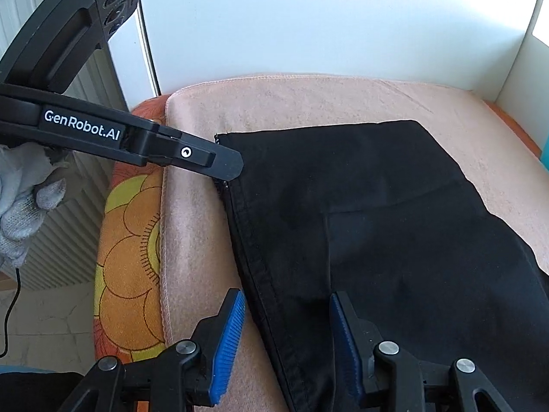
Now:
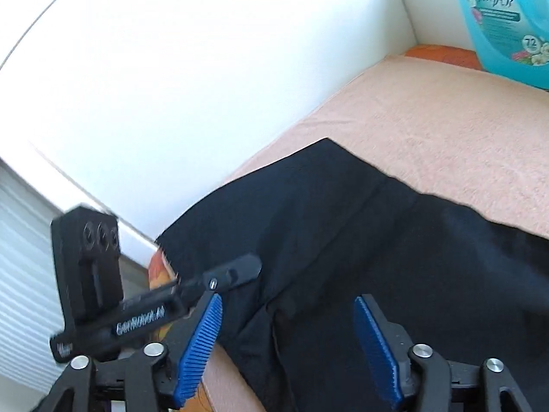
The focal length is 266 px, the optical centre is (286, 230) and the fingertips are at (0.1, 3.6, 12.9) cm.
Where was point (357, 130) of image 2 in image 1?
[437, 123]
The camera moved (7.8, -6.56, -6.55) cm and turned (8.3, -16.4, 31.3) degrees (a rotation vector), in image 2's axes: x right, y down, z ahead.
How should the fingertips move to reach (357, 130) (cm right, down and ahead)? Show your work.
In image 1: (437, 123)
Lens distortion: too large to triangulate
Depth by eye ≈ 29.5 cm
Right of the camera ≈ 8.6 cm
Down from the camera ≈ -12.0 cm
From the fingertips = (right, down, depth) - fingertips = (8.6, -12.0, 29.5) - (0.1, 3.6, 12.9) = (8.5, -15.6, 16.6) cm
Between the fingers? no
